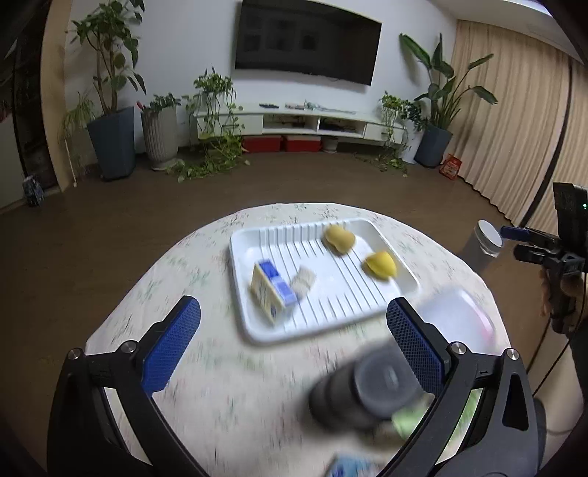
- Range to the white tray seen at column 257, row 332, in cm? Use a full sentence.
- The z-distance from the camera to the white tray seen at column 257, row 332 is 24.3 cm.
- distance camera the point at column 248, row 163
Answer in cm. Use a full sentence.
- The point at column 248, row 163 sits 171.5 cm from the camera.
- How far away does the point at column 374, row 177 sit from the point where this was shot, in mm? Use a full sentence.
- The camera is separated from the point at column 374, row 177 by 1833 mm.
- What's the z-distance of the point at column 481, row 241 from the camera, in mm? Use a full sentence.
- Seen from the camera, the point at column 481, row 241 lies at a depth of 881 mm.
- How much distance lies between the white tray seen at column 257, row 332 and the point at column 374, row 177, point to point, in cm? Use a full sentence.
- The white tray seen at column 257, row 332 and the point at column 374, row 177 sit about 186.4 cm from each other.
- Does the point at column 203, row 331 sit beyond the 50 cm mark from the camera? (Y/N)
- N
